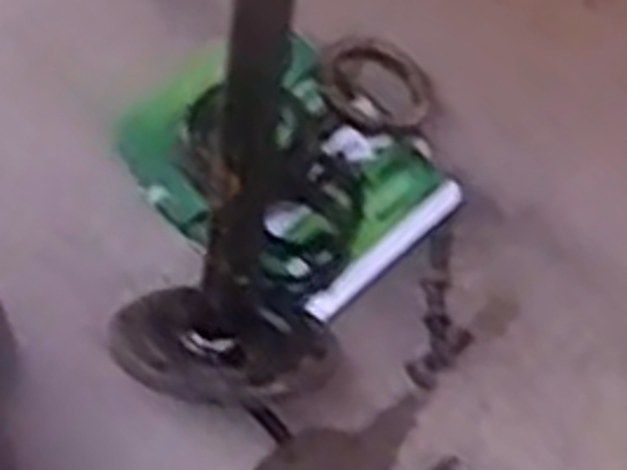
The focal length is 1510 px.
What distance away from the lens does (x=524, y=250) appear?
0.74 meters

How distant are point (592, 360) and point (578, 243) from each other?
0.199 ft

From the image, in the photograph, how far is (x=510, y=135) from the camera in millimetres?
766

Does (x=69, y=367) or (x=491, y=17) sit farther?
(x=491, y=17)

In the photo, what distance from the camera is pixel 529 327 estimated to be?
72.9 centimetres

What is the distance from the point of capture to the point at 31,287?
0.73m

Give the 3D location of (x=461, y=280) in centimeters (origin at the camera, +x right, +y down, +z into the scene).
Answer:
(7.2, 2.2, 73.7)

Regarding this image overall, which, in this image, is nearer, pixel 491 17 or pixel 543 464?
pixel 543 464

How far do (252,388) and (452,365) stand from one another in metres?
0.12

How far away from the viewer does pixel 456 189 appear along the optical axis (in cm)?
74.9

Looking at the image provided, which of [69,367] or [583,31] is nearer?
[69,367]

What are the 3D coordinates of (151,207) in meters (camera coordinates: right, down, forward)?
(-0.081, -0.013, 0.752)

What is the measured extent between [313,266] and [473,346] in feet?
0.28

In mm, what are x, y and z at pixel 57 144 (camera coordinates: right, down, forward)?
(-132, -47, 778)

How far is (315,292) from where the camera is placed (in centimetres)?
72.4

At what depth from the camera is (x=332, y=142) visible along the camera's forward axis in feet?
2.49

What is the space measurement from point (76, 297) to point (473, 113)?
220 mm

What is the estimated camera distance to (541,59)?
78.7 centimetres

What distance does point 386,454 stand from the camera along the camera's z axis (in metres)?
0.70

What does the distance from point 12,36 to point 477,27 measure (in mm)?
248

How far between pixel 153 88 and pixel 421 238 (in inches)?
6.36
